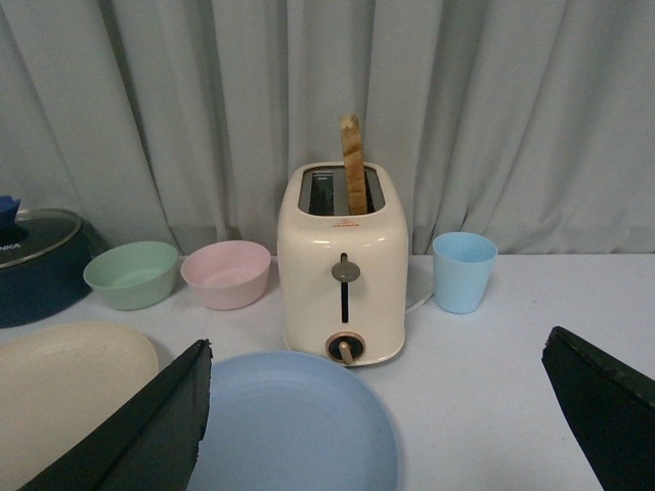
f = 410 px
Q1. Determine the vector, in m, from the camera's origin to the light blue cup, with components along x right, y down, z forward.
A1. 0.160, 0.040, 0.481

